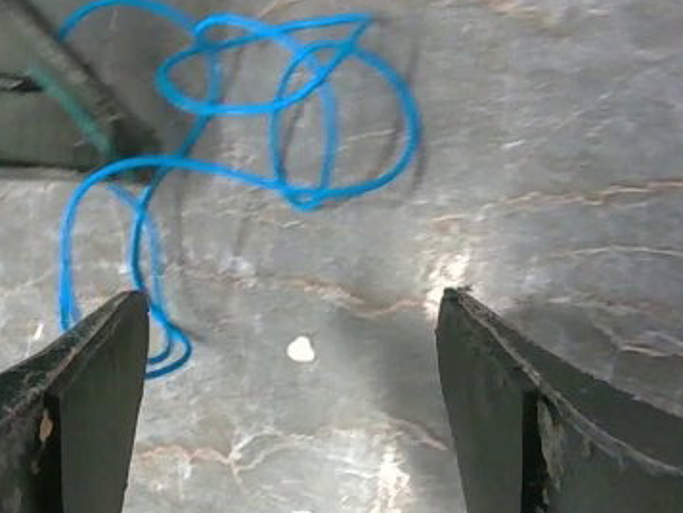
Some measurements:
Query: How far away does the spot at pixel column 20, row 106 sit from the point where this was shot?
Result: 18.0 cm.
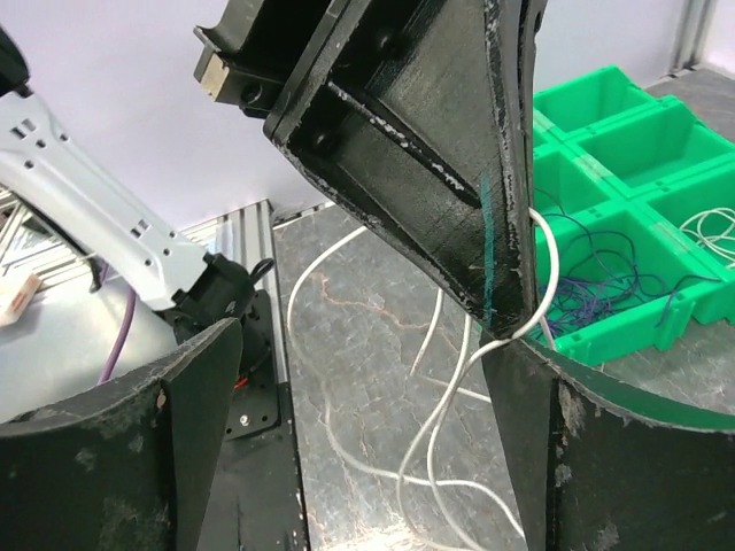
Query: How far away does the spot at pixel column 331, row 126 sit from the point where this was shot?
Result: 12.0 cm.
